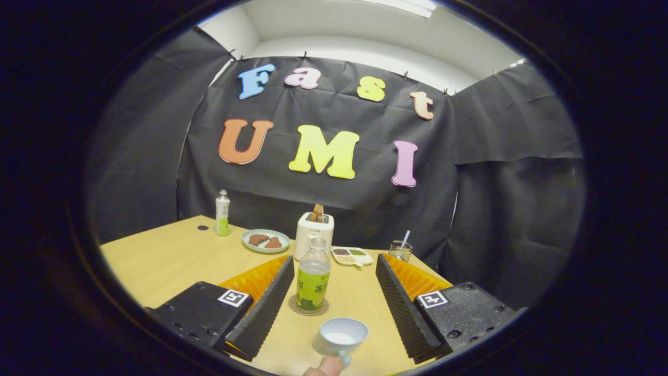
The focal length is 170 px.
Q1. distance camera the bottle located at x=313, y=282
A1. Approx. 25.3 cm.

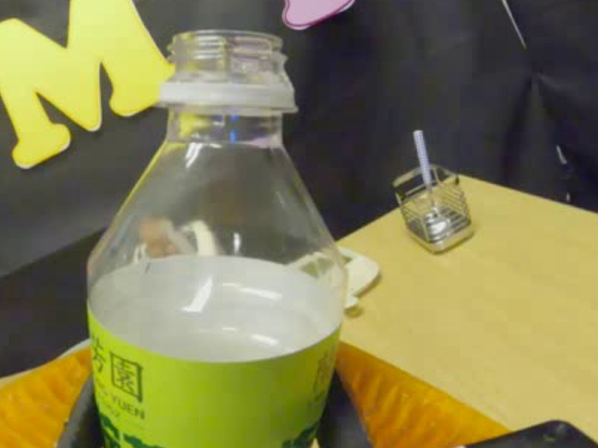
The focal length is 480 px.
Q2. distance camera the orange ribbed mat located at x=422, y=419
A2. Approx. 10.3 cm.

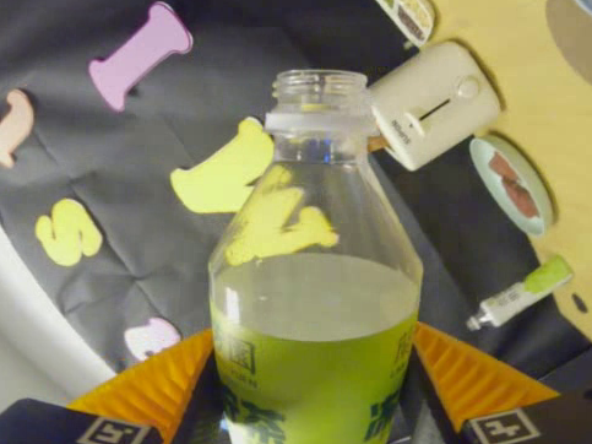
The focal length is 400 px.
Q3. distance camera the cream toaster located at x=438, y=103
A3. Approx. 42.3 cm.

